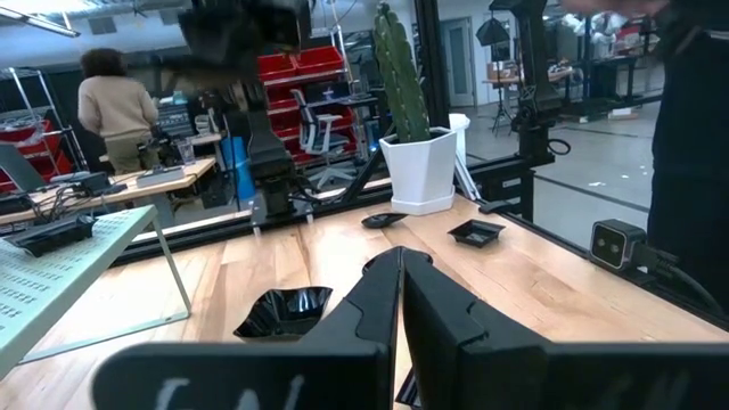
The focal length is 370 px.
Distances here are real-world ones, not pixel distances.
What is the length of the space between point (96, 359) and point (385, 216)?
459mm

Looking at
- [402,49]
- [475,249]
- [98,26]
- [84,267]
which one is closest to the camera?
[84,267]

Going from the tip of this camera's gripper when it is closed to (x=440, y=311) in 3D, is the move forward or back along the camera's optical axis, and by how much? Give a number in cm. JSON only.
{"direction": "back", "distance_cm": 3.9}

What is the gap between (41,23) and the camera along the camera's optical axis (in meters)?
2.98

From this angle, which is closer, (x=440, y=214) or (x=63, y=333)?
(x=63, y=333)

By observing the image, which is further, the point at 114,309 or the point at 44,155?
the point at 44,155

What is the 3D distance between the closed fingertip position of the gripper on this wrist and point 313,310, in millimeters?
309

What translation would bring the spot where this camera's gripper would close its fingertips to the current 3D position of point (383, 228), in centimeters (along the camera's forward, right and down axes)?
(55.4, 1.8, 1.6)

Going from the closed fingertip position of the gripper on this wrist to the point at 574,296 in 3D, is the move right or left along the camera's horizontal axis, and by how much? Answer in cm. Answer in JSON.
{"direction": "right", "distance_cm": 21.3}

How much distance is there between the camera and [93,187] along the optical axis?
163.8 cm

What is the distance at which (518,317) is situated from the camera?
0.38 m

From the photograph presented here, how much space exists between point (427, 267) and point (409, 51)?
2.038 ft

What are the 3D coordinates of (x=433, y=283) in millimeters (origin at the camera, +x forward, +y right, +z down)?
(83, 15, 17)

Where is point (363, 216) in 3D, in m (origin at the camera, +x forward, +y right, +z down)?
(0.728, -0.008, 0.016)

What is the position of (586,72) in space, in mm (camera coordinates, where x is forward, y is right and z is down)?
(3776, 2256, -1408)

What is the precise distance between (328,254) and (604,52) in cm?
430.4

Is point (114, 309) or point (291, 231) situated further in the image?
point (291, 231)

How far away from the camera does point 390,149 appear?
67.0cm

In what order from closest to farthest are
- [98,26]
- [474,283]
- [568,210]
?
[474,283]
[568,210]
[98,26]

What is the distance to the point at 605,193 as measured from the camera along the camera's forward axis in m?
2.84

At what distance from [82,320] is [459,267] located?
1.745ft

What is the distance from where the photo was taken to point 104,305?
0.55m

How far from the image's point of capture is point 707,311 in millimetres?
339

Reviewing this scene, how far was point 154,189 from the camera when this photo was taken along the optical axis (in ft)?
5.40

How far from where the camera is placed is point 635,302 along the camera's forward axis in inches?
14.61

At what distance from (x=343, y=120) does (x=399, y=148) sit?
3.08m

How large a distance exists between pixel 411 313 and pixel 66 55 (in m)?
4.23
